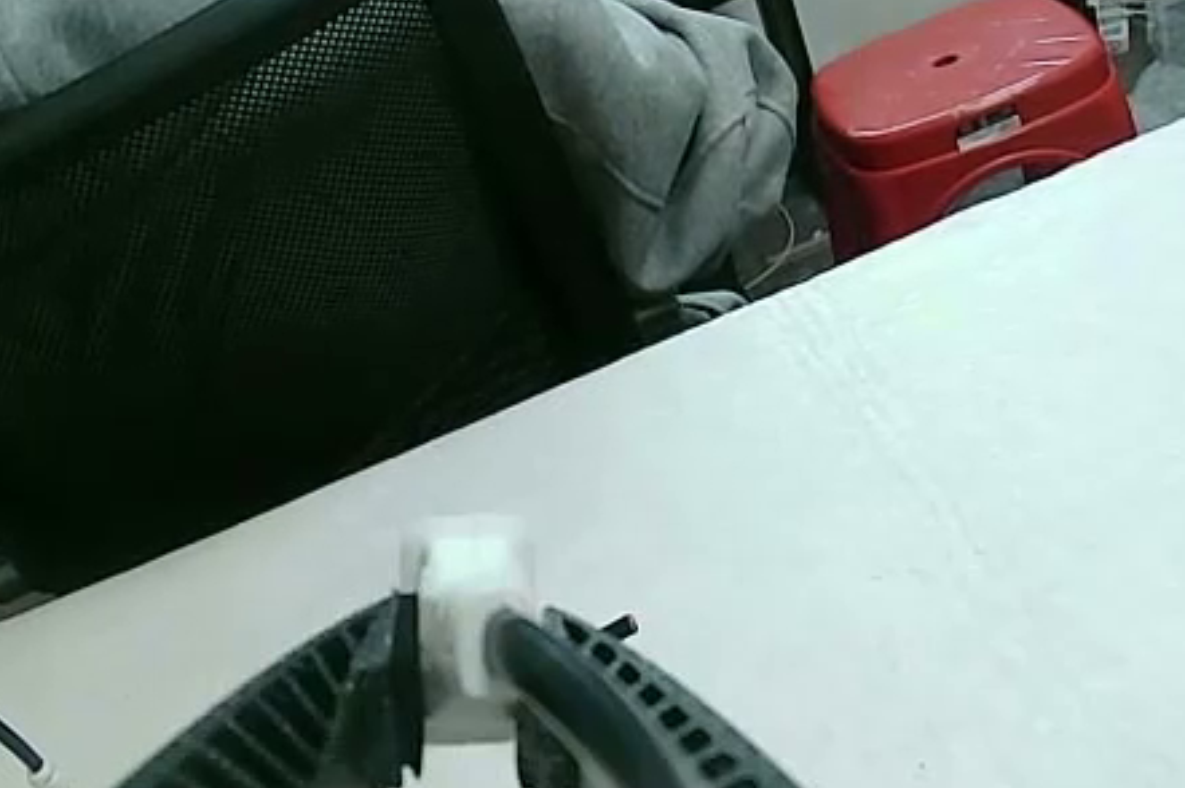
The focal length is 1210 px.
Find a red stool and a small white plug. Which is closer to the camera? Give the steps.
Red stool: pixel (966, 87), depth ~ 89.3 cm
Small white plug: pixel (462, 623), depth ~ 13.1 cm
Comparison: 13.1 < 89.3
Closer to the camera: small white plug
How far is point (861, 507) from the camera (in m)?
0.366
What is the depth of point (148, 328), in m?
0.566
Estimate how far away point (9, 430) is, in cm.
59.5
